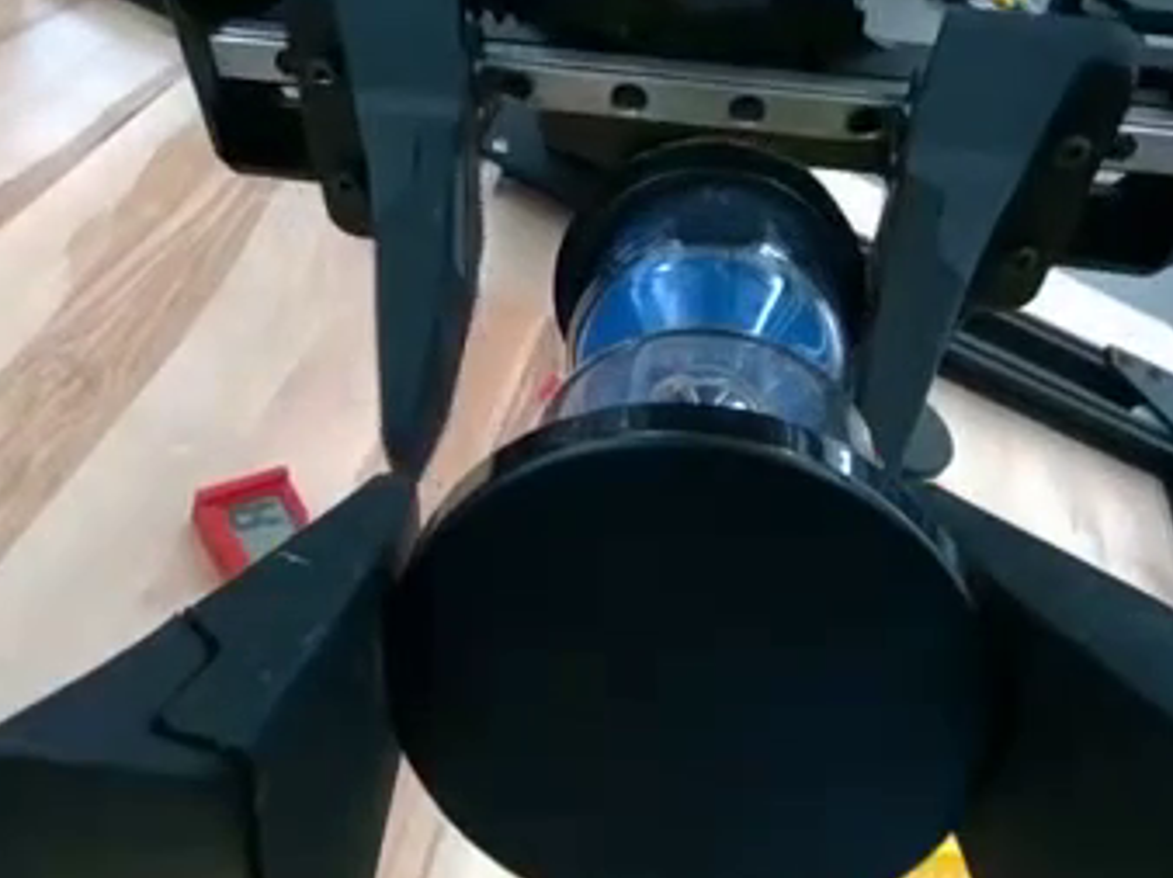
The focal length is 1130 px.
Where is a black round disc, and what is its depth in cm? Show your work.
Pixel: (692, 688)
Opposite edges: (390, 668), (980, 668)
Size in the image = 980 - 390 = 590 px
Real size ~ 4.3 cm
Depth = focal length * real size / size in the image = 1130 * 4.3 / 590 = 8.2 cm
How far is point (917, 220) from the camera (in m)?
0.156
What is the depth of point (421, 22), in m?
0.170
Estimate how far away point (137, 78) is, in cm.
56.6
